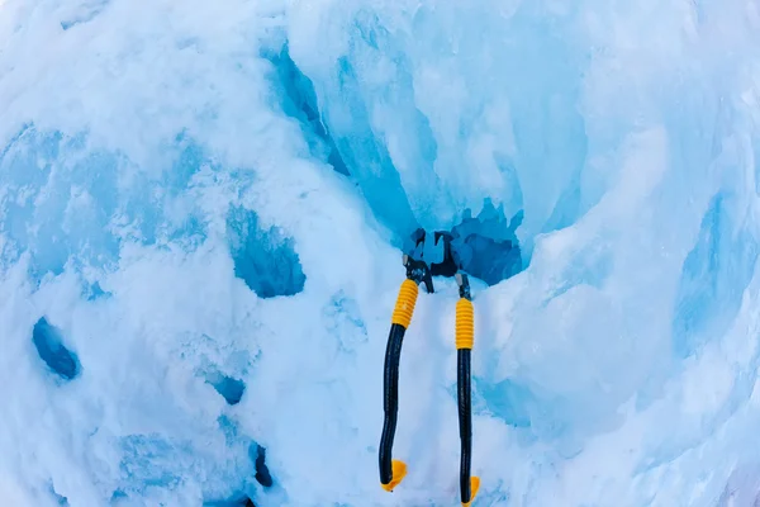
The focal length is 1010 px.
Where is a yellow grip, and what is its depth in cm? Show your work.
Position in the image: (405, 303)
Opposite edges: (400, 325), (411, 280)
Apparent size = √((411 - 400)² + (325 - 280)²) = 46 px
Real size ≈ 8.9 cm
Distance from the camera = focal length × real size / apparent size = 1010 × 8.9 / 46 = 195.4 cm
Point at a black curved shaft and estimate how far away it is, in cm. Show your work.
Position in the image: (390, 399)
Opposite edges: (384, 483), (395, 325)
Apparent size = √((395 - 384)² + (483 - 325)²) = 158 px
Real size ≈ 30.4 cm
Distance from the camera = focal length × real size / apparent size = 1010 × 30.4 / 158 = 194.3 cm
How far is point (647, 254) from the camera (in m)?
1.95
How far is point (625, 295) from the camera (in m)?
1.94
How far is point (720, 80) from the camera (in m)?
2.08
